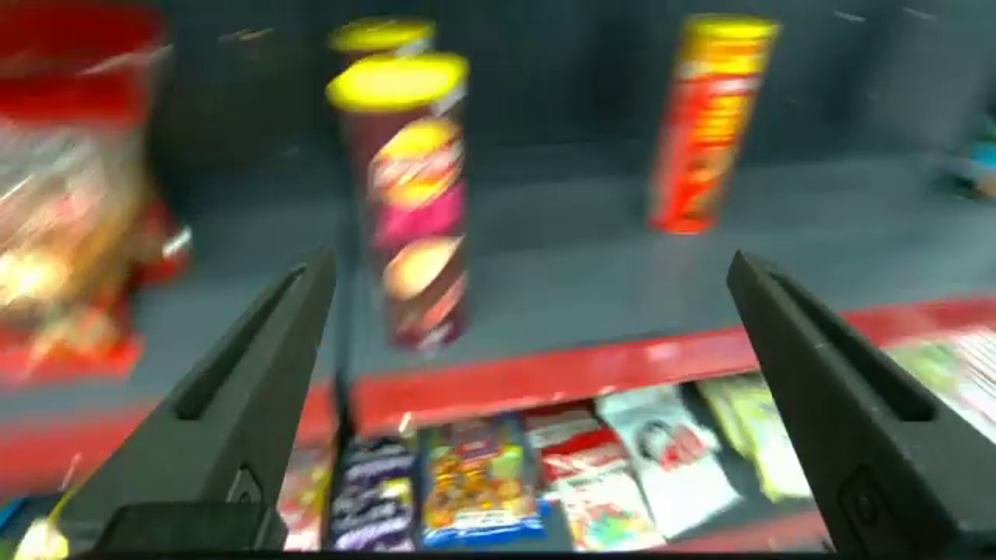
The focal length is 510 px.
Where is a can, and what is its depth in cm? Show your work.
Position in the image: (727, 39)
Edges: (668, 109), (741, 133)
Size in the image = sqrt((741 - 668)^2 + (133 - 109)^2) = 77 px
Actual size ≈ 7.4 cm
Distance from the camera = focal length * actual size / size in the image = 510 * 7.4 / 77 = 49.0 cm
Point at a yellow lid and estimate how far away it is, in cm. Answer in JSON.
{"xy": [389, 83], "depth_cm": 28.8}
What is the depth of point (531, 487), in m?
0.735
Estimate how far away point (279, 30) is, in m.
0.510
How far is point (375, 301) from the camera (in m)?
0.457
